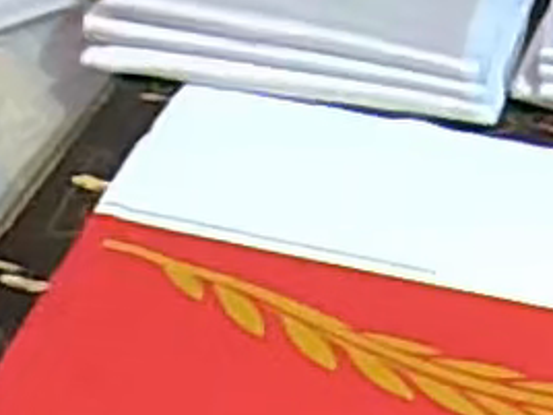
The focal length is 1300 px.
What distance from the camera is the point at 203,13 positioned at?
3.199 ft

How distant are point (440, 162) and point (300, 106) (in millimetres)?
112

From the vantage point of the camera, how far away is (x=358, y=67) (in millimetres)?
955

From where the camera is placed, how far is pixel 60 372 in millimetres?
749

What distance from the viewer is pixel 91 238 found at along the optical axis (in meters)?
0.83

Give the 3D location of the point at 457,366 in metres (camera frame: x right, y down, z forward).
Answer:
(0.104, 0.091, 0.750)

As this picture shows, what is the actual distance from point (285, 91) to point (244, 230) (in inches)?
5.32

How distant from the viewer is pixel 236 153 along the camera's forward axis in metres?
0.90

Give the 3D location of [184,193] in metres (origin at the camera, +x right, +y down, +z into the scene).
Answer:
(-0.062, -0.010, 0.873)

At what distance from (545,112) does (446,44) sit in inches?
3.75

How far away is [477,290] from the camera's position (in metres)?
0.86

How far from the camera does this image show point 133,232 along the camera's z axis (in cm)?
84.1

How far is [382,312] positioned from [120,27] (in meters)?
0.31

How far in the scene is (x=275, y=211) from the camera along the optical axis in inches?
34.31

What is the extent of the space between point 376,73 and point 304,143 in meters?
0.09

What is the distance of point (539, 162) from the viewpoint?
896 mm

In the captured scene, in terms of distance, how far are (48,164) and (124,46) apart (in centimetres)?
11.8

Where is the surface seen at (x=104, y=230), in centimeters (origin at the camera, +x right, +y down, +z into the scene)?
(-11.2, 1.5, 83.8)
